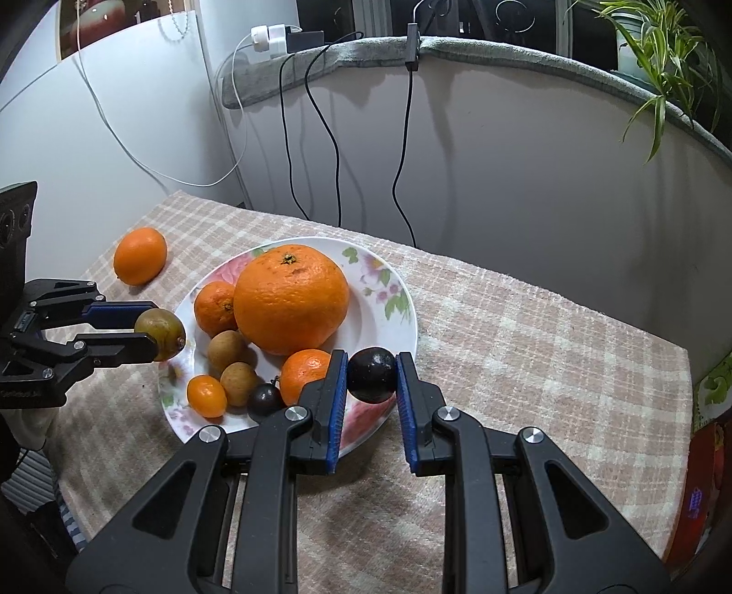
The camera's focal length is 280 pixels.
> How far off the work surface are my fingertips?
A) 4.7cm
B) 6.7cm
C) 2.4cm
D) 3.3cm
A
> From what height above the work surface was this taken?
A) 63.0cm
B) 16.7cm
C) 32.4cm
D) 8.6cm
B
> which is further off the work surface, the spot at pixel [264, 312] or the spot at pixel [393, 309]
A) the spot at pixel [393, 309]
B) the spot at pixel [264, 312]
B
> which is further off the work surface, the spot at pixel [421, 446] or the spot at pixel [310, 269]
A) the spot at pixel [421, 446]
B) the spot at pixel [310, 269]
A
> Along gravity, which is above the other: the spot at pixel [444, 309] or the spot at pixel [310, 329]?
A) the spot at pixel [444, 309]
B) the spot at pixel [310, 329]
B
